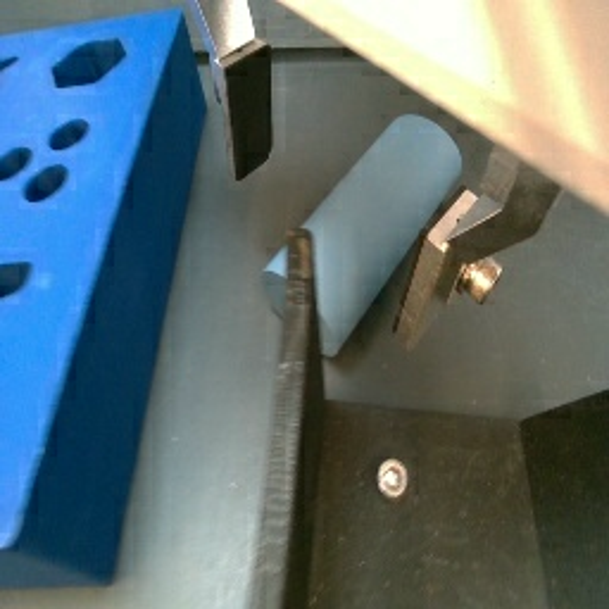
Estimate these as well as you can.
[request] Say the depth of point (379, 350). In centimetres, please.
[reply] Around 16.0 cm.
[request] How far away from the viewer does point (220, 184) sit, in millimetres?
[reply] Around 223 mm.
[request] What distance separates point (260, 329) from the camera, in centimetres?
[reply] Around 17.2 cm.
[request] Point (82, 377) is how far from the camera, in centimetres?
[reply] Around 12.0 cm.
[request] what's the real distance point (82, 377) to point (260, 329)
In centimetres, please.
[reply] Around 7.5 cm.
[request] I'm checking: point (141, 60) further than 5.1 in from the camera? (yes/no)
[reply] Yes.
